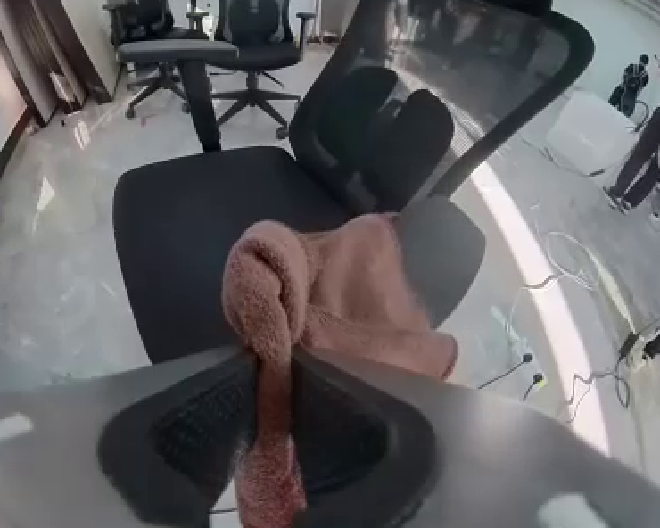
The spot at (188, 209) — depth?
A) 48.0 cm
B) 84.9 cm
A
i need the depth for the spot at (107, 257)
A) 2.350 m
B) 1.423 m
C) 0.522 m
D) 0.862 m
D
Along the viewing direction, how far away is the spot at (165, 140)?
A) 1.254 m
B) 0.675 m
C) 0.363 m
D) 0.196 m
A
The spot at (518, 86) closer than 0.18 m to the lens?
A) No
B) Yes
A
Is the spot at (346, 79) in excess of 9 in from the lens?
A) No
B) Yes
B
